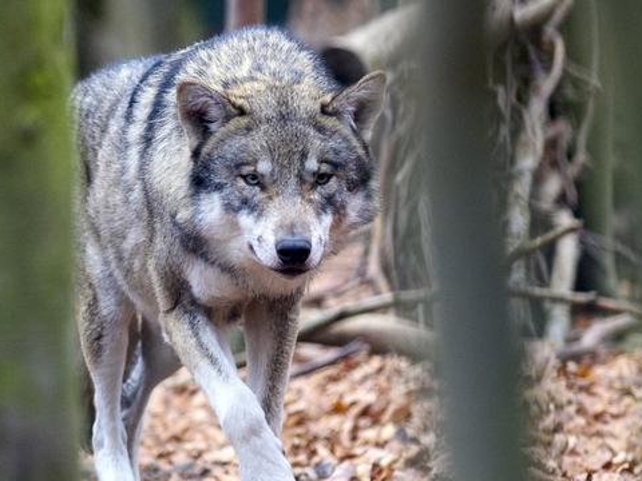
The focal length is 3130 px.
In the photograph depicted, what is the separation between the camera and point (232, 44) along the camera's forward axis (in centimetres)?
1429

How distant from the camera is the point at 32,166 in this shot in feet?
31.6

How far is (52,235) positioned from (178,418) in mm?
9932

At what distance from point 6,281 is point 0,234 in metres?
0.15

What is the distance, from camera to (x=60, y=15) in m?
9.80

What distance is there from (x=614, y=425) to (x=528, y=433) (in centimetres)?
1139

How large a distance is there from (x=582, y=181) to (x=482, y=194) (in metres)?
18.0

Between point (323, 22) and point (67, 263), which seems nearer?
point (67, 263)

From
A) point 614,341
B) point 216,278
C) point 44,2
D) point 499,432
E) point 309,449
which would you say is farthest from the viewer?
point 614,341

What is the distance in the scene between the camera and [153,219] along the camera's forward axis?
44.9 feet

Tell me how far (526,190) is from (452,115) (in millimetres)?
15012

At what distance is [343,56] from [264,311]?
6.07 metres

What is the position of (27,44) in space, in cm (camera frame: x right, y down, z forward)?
(-90, -60, 955)

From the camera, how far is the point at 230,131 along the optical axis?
13117 mm

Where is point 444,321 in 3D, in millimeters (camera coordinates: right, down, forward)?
(216, 142, 5473)

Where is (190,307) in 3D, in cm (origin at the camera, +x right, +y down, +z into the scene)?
(-55, 29, 1323)

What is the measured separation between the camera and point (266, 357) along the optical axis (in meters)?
13.7

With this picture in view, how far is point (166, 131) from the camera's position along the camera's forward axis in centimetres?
1376

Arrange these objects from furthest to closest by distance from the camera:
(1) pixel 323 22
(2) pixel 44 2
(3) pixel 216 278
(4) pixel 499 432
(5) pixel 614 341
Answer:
(1) pixel 323 22, (5) pixel 614 341, (3) pixel 216 278, (2) pixel 44 2, (4) pixel 499 432

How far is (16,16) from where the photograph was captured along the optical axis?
944 centimetres

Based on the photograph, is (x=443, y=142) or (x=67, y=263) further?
(x=67, y=263)

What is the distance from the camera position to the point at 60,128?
9.89 m

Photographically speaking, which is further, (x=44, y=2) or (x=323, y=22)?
(x=323, y=22)
